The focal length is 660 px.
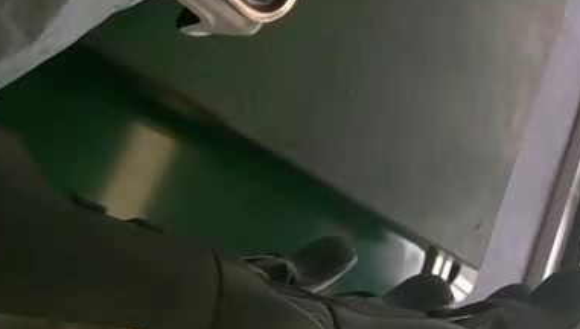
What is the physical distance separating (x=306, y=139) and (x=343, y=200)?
0.083 m

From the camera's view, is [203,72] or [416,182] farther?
[416,182]

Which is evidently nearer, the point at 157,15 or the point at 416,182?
the point at 157,15

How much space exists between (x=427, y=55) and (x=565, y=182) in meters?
2.243

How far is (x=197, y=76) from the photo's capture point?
36.9 centimetres

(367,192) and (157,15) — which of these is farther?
(367,192)

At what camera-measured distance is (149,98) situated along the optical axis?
376 millimetres

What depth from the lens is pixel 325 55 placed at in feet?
1.429

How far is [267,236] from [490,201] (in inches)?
10.97

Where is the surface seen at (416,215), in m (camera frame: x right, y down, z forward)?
(0.108, 0.043, 0.550)

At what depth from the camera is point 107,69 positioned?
347mm

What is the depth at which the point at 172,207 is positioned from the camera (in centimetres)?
41.0

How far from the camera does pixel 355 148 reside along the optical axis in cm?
47.6

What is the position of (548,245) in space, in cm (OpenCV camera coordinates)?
(104.0, 33.4, 252.4)

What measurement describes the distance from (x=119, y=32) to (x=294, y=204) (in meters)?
0.192

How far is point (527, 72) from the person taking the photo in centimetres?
65.0

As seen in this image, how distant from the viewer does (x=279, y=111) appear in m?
0.416

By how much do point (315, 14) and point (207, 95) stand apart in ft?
0.313

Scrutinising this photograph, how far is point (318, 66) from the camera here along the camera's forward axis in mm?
433

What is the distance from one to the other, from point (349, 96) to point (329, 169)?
0.053 m

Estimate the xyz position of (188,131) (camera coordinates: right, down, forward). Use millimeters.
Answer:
(-57, -20, 404)
